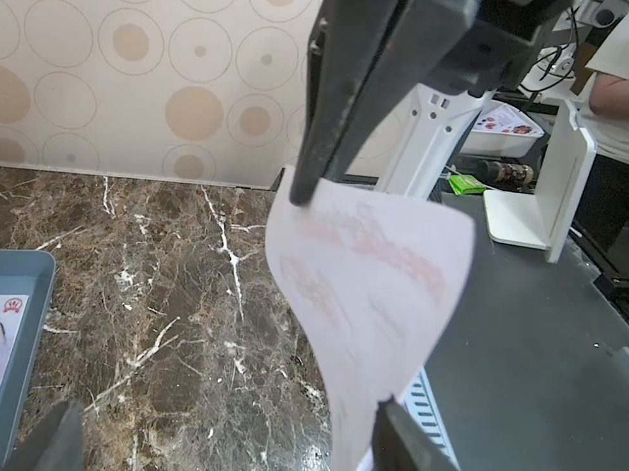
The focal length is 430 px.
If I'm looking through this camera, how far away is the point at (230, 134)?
about 75.7 centimeters
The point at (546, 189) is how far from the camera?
about 89.4 centimeters
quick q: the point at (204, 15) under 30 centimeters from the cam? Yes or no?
no
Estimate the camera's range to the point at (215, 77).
about 68.2 centimeters
